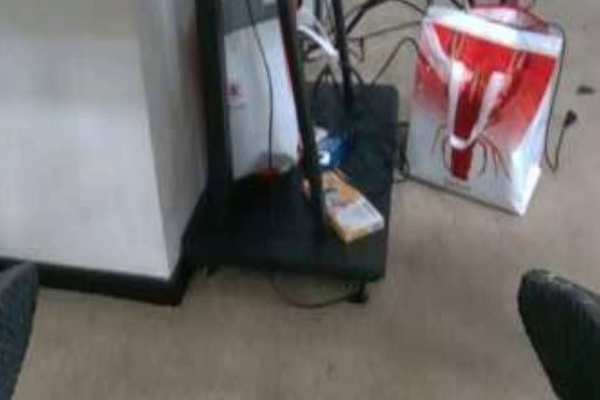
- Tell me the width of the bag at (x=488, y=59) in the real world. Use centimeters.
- About 27.3 cm.
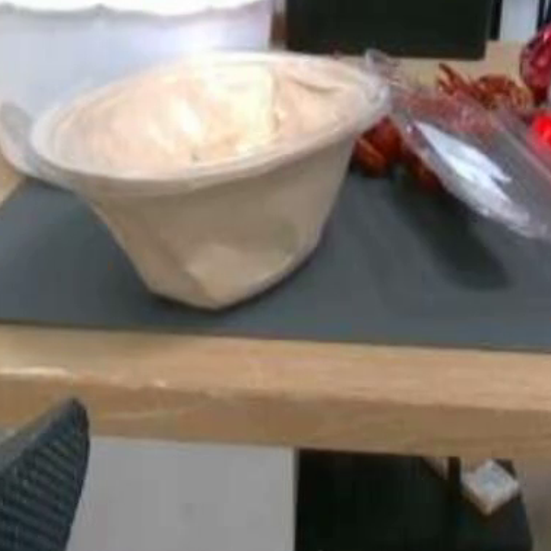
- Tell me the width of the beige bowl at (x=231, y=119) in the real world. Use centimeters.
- About 13.2 cm.
